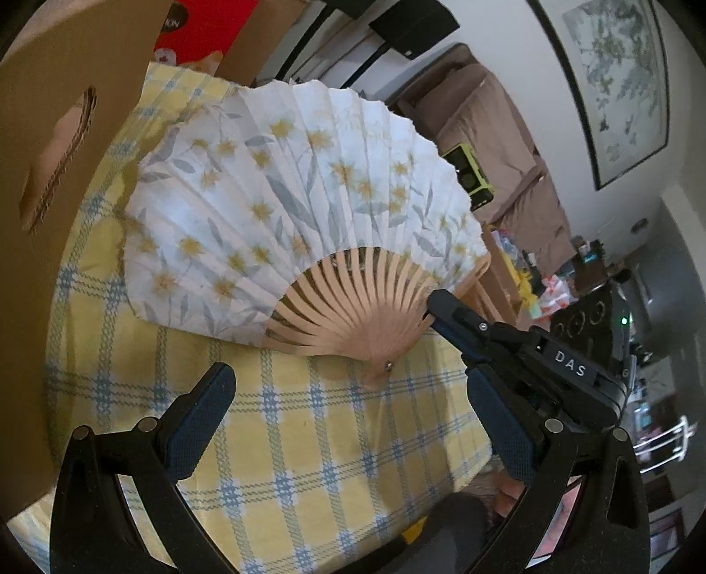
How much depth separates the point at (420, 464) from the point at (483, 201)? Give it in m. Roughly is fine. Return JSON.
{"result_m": 0.37}
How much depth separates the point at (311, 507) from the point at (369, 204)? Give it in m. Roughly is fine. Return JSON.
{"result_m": 0.06}
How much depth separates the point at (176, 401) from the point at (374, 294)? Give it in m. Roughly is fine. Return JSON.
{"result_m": 0.09}
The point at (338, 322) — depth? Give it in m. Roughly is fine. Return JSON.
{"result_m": 0.15}
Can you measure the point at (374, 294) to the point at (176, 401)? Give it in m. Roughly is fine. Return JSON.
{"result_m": 0.12}
